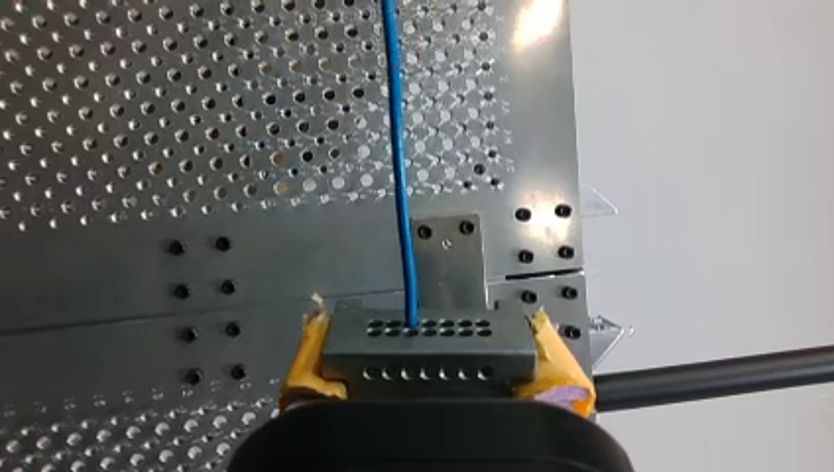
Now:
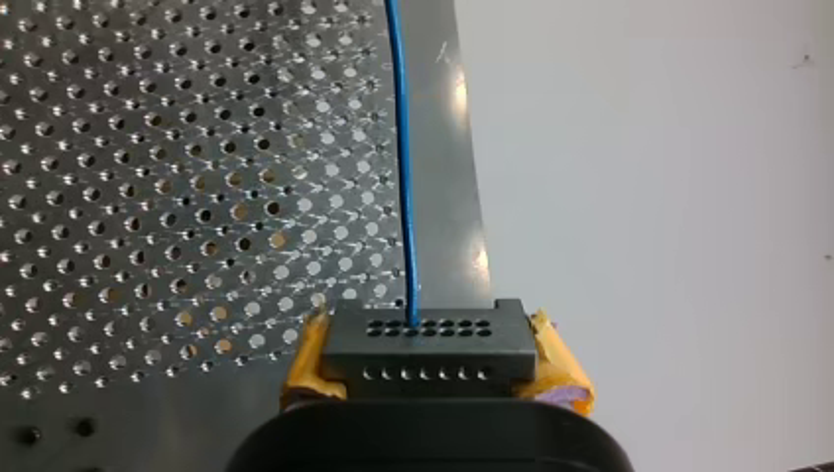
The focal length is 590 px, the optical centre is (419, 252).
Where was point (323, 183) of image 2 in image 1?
[429, 39]
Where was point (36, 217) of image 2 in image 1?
[184, 59]
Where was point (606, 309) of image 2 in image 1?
[682, 176]
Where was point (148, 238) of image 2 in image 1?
[277, 83]
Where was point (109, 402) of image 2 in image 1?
[243, 224]
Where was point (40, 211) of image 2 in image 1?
[187, 53]
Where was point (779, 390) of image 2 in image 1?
out of view
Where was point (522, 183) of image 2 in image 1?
[610, 50]
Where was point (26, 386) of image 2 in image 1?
[175, 206]
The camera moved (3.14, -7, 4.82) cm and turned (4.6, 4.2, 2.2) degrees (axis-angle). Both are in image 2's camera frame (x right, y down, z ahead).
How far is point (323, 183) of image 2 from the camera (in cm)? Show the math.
Match in image 1: (429, 39)
Lens distortion: small
With the camera's turn undone = (429, 39) rotated by (-4.6, -4.2, -2.2) degrees = (379, 91)
Disparity in y = 91 − 183 = -92 px
Pixels from centre = 91 − 252 = -161 px
Depth = (focal length × move down − pixels from centre × move ahead) ÷ disparity = (590 × (-7) − (-161) × 4.82) ÷ (-92) = (-4130 − (-776.02)) ÷ (-92) = -3353.98 ÷ (-92) = 36.5 cm
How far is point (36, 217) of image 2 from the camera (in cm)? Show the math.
Match in image 1: (184, 59)
Lens distortion: small
With the camera's turn undone = (184, 59) rotated by (-4.6, -4.2, -2.2) degrees = (132, 115)
Disparity in y = 115 − 217 = -102 px
Pixels from centre = 115 − 252 = -137 px
Depth = (focal length × move down − pixels from centre × move ahead) ÷ disparity = (590 × (-7) − (-137) × 4.82) ÷ (-102) = (-4130 − (-660.34)) ÷ (-102) = -3469.66 ÷ (-102) = 34.0 cm
